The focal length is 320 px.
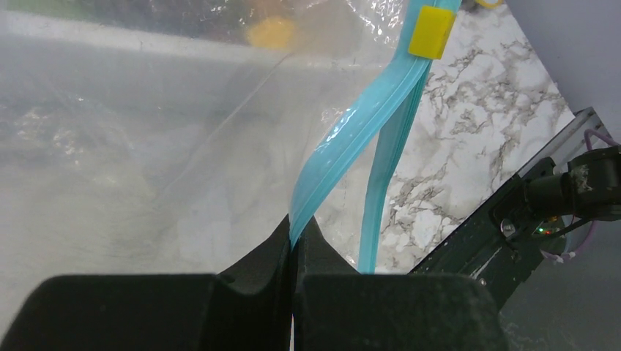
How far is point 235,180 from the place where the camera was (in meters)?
0.337

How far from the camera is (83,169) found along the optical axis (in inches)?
11.23

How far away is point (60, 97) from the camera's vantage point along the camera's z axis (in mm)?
290

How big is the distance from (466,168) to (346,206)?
217 mm

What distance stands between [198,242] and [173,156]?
0.090m

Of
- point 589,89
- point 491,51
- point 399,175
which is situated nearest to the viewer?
point 399,175

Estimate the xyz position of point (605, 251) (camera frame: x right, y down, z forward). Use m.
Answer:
(0.513, 0.127, 0.552)

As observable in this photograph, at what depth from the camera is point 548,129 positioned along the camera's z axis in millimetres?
582

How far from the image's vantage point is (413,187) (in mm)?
428

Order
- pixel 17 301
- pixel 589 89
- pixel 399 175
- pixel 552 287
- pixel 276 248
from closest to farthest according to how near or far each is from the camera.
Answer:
pixel 276 248
pixel 17 301
pixel 399 175
pixel 552 287
pixel 589 89

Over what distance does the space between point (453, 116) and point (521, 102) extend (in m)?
0.182

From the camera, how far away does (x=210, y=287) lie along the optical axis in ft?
0.108

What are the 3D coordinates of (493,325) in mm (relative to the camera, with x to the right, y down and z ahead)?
(18, 14, 31)

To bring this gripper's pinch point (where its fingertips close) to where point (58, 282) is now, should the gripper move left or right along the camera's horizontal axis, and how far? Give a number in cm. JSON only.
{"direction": "left", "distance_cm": 2.0}

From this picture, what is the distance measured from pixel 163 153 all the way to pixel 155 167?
0.016 m

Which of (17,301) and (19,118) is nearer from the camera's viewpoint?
(17,301)

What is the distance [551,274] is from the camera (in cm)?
48.7

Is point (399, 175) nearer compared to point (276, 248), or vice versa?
point (276, 248)

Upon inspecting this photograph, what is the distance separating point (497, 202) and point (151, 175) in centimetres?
47.2

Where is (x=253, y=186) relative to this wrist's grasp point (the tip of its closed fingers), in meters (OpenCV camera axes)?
(-0.058, -0.011, 0.193)

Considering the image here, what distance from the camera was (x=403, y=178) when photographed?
0.425 meters

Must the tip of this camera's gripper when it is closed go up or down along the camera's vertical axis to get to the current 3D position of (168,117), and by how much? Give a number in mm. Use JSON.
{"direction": "up", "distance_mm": 83}

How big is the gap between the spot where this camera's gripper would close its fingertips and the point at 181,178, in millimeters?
209

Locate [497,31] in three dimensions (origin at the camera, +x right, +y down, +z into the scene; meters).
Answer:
(0.348, -0.280, 0.593)

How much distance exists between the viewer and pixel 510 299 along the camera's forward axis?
44.5cm

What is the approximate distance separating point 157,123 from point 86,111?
0.062 meters

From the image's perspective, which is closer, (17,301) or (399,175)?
(17,301)
